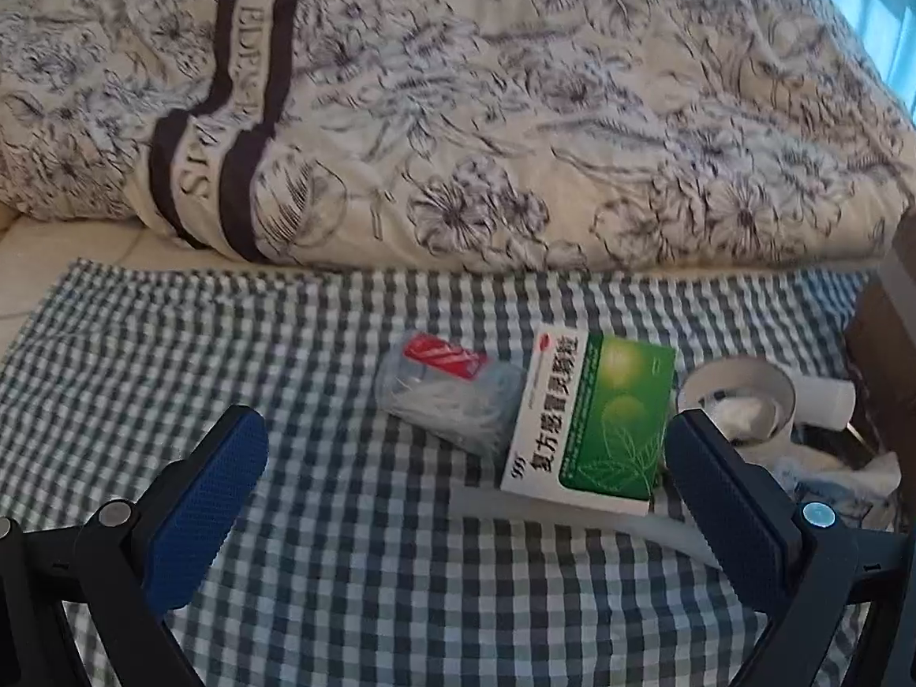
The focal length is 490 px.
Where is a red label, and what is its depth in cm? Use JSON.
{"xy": [446, 356], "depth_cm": 30.2}
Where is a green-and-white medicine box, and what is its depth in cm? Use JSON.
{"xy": [591, 427], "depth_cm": 23.0}
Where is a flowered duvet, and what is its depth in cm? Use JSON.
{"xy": [445, 88], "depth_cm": 53.3}
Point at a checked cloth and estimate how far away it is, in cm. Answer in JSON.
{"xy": [366, 601], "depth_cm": 23.0}
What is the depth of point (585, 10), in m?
0.565
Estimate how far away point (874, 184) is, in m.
0.397
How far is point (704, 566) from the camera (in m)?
0.235
